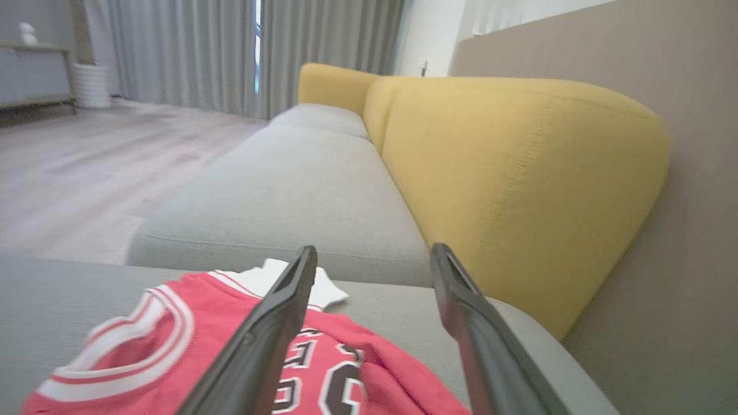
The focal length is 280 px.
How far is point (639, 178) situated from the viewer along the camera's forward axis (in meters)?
0.431

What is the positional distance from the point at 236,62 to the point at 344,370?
3642 millimetres

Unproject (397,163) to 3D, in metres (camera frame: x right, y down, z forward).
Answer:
(0.105, -0.252, 1.069)

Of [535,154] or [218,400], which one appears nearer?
[218,400]

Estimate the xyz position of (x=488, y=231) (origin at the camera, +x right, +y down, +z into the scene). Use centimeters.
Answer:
(20.2, 0.2, 48.2)

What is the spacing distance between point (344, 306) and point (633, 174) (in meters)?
0.483

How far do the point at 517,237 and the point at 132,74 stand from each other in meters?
4.026

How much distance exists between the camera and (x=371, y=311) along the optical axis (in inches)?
13.34

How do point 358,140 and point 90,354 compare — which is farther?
point 358,140

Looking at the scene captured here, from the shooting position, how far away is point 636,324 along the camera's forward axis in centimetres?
49.3

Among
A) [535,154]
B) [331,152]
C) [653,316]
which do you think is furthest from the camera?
[331,152]

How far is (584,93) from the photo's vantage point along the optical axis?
1.356 ft

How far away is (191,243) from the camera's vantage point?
464 millimetres

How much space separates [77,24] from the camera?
6.989 ft

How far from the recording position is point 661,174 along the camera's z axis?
1.431 feet

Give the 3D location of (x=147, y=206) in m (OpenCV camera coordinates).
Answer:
(-0.914, -0.101, 1.150)

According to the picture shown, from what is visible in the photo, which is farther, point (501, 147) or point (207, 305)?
point (501, 147)

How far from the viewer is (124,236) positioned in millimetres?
959

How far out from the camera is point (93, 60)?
231.1cm

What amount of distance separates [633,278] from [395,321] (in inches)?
19.25

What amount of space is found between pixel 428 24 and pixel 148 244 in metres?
2.244

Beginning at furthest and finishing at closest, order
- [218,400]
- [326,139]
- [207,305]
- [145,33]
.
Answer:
[145,33], [326,139], [207,305], [218,400]

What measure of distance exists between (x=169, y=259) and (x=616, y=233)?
74.9cm
